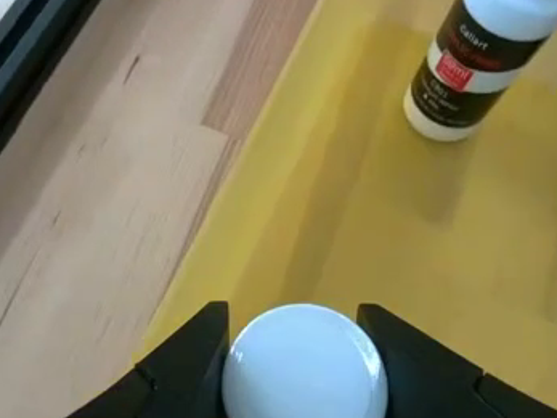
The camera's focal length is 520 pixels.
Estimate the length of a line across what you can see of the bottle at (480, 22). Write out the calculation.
Real span ≈ 3.1 cm
Edge pixels: (454, 1), (527, 60)
Span in pixels = sqrt((527 - 454)^2 + (60 - 1)^2) = 94 px
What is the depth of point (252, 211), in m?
0.208
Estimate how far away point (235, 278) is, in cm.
19.7
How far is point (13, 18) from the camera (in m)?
0.215
